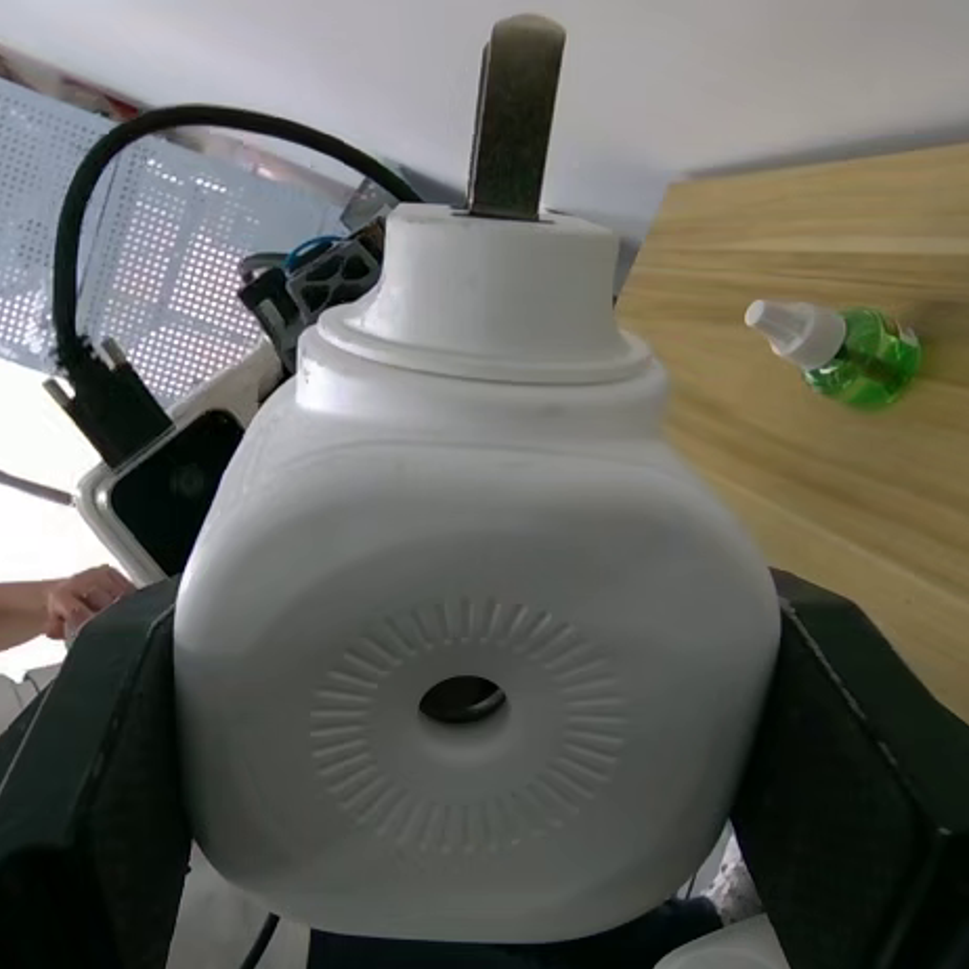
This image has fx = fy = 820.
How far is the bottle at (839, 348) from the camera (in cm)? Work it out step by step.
Real size ≈ 8.0 cm
Endpoints: (748, 314), (913, 376)
Size in the image = √((913 − 748)² + (376 − 314)²) = 176 px
Distance = focal length × real size / size in the image = 820 × 8.0 / 176 = 37.3 cm
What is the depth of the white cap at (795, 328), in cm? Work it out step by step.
Real size ≈ 4.5 cm
Endpoints: (752, 306), (838, 350)
Size in the image = √((838 − 752)² + (350 − 306)²) = 97 px
Distance = focal length × real size / size in the image = 820 × 4.5 / 97 = 38.0 cm
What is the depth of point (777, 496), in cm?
43.6
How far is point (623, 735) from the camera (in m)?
0.076
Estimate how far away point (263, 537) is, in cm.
7.0
